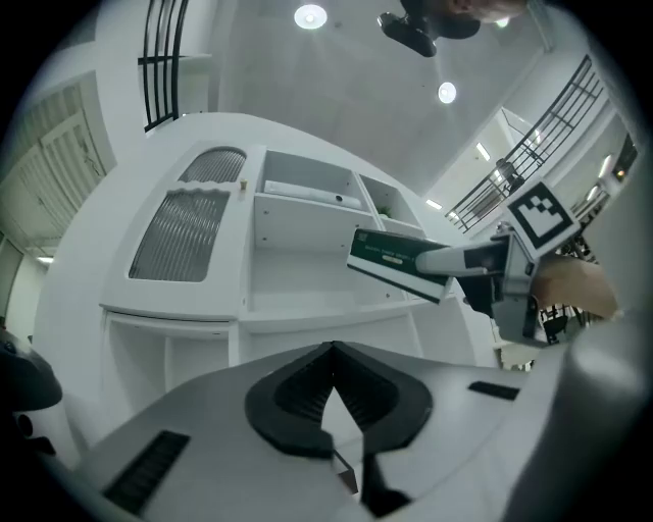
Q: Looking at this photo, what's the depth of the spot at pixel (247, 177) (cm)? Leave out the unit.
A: 37.2
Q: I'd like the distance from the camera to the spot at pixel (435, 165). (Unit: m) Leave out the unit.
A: 3.253
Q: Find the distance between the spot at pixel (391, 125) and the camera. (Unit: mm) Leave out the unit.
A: 2575
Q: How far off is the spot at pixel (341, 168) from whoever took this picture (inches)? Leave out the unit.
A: 24.9
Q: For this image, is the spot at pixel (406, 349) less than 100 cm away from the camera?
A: yep
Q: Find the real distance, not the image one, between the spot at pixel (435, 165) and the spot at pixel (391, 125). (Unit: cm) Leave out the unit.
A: 168.6
